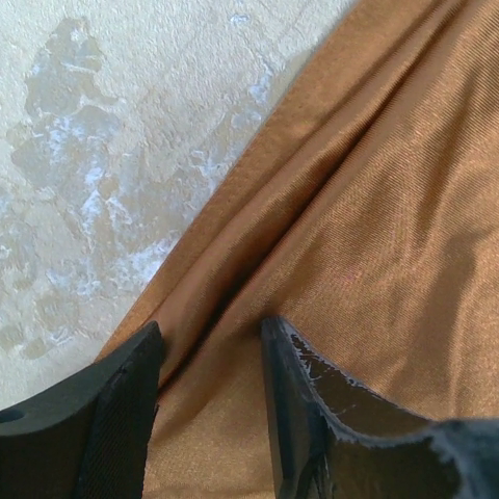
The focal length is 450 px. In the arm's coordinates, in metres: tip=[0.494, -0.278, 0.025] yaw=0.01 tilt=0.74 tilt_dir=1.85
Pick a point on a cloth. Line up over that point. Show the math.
Cloth: pixel (438, 215)
Where the gripper would land: (218, 329)
Error right in the image ≈ 0.066 m
Error up in the image ≈ 0.038 m
Image right, in the arm's axes = (cos(yaw), sin(yaw)) = (cos(0.01), sin(0.01)) = (1.000, 0.010)
Image up, in the arm's axes = (-sin(yaw), cos(yaw)) = (-0.010, 1.000)
Move = error right · image right + error up · image up = 0.066 · (1.000, 0.010) + 0.038 · (-0.010, 1.000) = (0.066, 0.039) m
Goal = tip + move = (0.494, -0.278) + (0.066, 0.039) = (0.560, -0.239) m
Length of the move = √(0.066² + 0.039²) = 0.077 m
Lined up before the move (within 0.02 m)? 0.077 ≥ 0.02, so no
